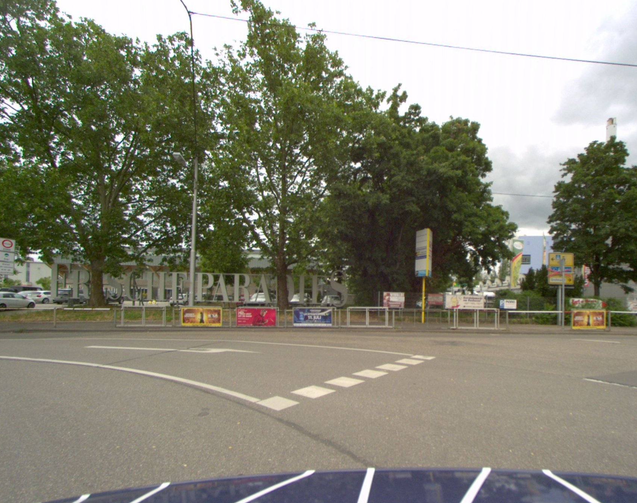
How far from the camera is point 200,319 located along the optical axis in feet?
55.1

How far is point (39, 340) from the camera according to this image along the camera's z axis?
13690mm

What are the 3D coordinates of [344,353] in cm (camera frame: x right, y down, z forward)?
(77, 279, 906)

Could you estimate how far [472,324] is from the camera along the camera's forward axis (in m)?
17.7

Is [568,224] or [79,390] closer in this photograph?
[79,390]

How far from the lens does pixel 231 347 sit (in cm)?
1057

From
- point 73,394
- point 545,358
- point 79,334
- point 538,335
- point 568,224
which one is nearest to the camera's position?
point 73,394

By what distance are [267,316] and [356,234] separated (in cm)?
644

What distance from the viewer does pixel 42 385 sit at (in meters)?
6.60

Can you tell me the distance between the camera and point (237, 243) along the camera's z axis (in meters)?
23.3

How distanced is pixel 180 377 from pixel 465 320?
15551 millimetres

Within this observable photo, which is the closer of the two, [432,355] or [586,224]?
[432,355]

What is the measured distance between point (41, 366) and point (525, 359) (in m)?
11.1

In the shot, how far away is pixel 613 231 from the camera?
56.1ft

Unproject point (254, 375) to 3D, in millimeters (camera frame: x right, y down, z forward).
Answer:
(-1216, 2470, 6786)

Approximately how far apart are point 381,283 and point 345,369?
1365 centimetres

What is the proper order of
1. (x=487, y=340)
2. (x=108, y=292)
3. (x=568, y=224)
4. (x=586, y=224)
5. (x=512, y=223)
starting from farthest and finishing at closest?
(x=108, y=292), (x=568, y=224), (x=586, y=224), (x=512, y=223), (x=487, y=340)

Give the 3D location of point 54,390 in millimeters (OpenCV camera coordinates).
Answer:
(-4334, 2364, 6250)

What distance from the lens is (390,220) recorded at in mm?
20418

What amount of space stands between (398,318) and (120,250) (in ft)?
70.3

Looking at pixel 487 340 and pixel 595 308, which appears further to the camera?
pixel 595 308

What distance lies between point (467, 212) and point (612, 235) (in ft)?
29.2

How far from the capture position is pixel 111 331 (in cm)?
1682
